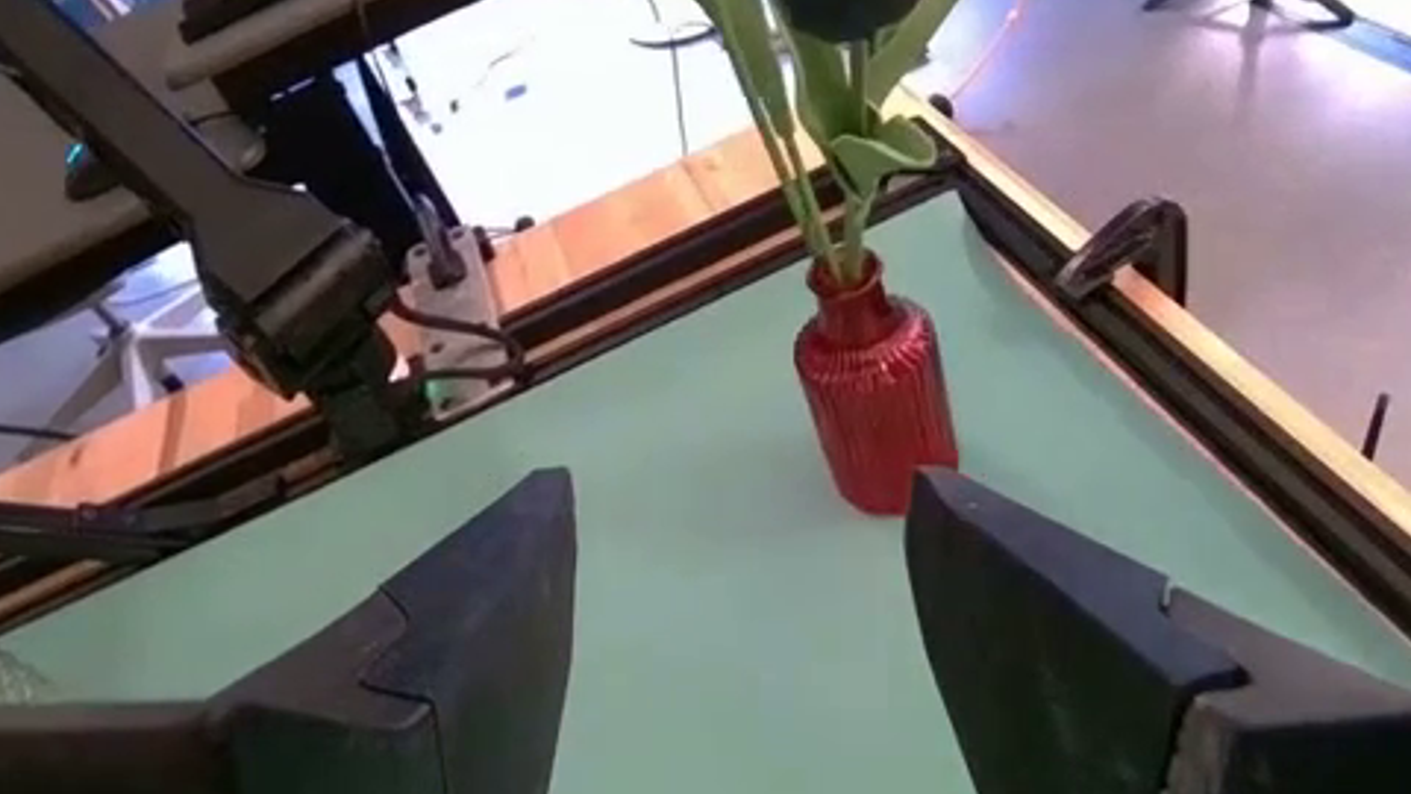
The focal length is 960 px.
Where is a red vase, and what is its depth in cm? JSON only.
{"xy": [871, 404], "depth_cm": 38.7}
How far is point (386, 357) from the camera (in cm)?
53.5
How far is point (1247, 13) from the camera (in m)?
2.076
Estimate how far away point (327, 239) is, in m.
0.488
